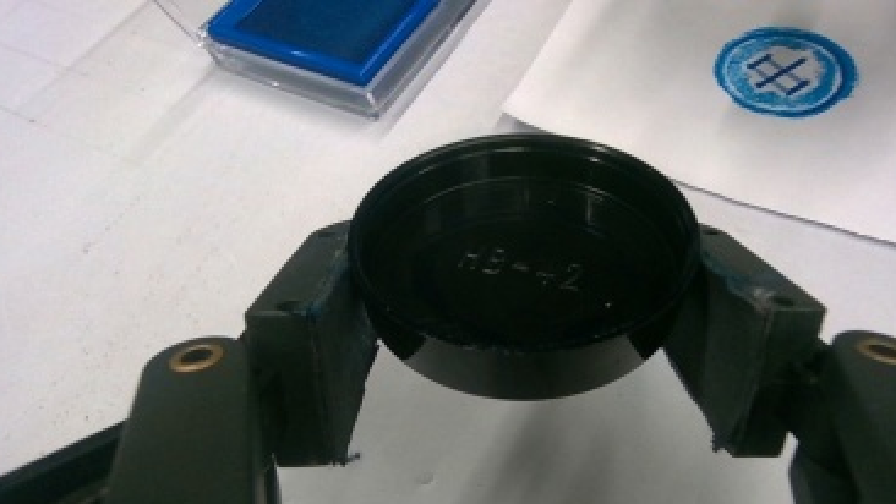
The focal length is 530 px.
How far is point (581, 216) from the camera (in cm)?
9.1
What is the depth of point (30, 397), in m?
0.158
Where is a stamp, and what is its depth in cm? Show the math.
Position in the image: (784, 69)
Endpoints: (716, 72), (855, 72)
Size in the image = 855 - 716 = 139 px
Actual size: about 4.3 cm
Depth = focal length * actual size / size in the image = 530 * 4.3 / 139 = 16.4 cm
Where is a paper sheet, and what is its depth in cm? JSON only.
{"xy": [877, 165], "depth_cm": 15.2}
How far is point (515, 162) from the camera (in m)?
0.092
